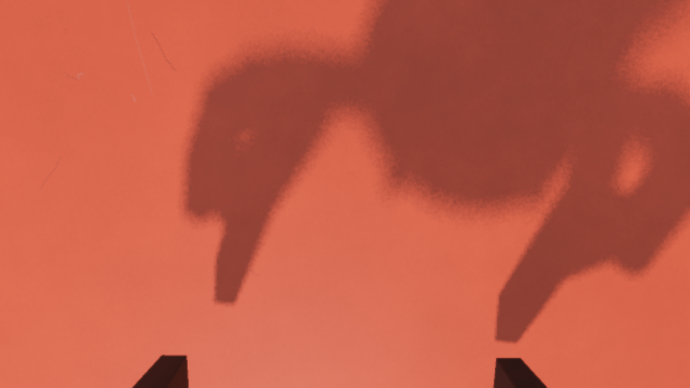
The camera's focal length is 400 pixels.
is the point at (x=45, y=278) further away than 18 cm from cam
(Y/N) N
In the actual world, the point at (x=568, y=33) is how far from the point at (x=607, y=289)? 6.5 cm
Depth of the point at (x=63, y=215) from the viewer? 11.3 cm
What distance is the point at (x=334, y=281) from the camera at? 10.8 cm
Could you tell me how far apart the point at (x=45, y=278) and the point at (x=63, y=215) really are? 1.9 cm
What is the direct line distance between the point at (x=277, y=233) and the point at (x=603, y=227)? 8.3 cm
